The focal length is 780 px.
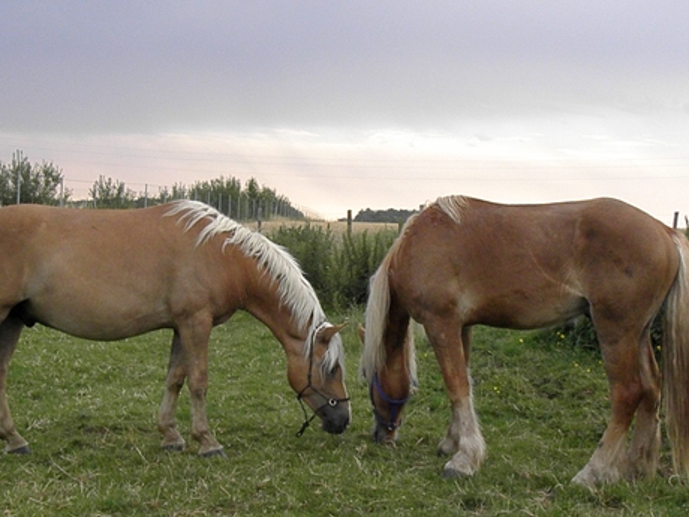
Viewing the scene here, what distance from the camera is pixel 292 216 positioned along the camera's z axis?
43.5 meters

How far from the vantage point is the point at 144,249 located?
608cm

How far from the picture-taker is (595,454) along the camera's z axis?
5408 millimetres

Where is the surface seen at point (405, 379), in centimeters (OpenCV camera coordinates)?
(50, 99, 632)

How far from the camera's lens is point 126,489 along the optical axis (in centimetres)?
494

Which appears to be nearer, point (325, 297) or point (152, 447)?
point (152, 447)

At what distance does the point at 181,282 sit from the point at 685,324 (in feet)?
12.1

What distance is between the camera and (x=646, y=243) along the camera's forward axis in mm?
5303

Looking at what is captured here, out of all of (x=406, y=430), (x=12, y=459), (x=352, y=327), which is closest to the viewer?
(x=12, y=459)

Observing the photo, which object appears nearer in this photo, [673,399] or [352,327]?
[673,399]

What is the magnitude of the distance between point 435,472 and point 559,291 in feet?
5.23

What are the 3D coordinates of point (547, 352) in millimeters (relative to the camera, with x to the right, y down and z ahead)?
(2491, 1159, 9525)

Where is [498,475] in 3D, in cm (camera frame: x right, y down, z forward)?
(109, 155, 549)

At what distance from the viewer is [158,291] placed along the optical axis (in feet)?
19.8

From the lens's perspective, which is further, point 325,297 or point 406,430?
point 325,297

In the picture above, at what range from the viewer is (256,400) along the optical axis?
323 inches

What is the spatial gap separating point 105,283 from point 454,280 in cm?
265

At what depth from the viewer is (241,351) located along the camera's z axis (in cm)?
1119

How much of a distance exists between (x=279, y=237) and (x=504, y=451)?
35.1 feet

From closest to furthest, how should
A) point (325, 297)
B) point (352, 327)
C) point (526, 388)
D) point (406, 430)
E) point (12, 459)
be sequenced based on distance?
point (12, 459) < point (406, 430) < point (526, 388) < point (352, 327) < point (325, 297)

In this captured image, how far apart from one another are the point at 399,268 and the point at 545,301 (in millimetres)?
1138

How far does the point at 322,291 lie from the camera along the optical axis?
14469 mm

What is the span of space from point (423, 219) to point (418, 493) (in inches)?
84.3
